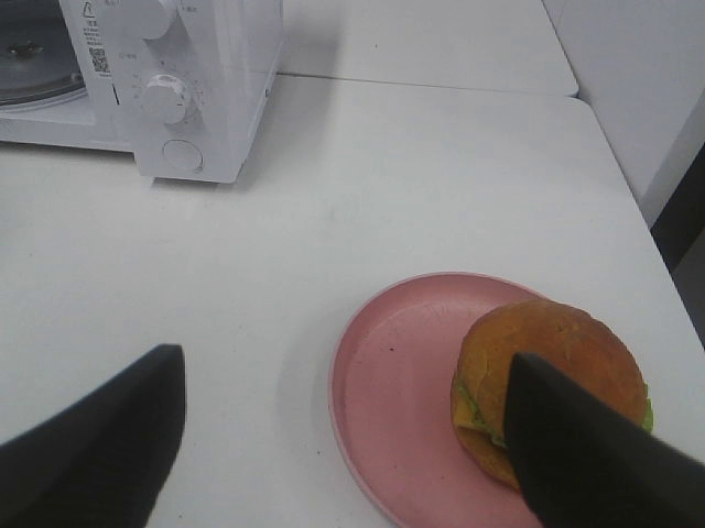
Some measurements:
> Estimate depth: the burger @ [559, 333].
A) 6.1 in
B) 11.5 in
B
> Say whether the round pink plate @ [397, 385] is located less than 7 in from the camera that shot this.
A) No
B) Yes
A
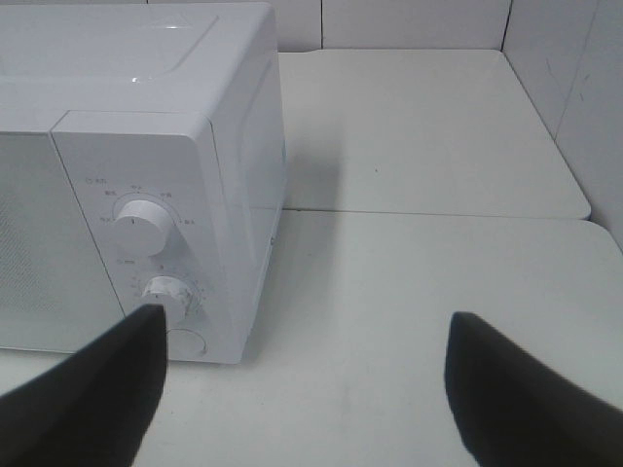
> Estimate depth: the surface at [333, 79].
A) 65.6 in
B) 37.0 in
B
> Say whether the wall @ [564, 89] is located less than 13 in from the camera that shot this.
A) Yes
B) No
B
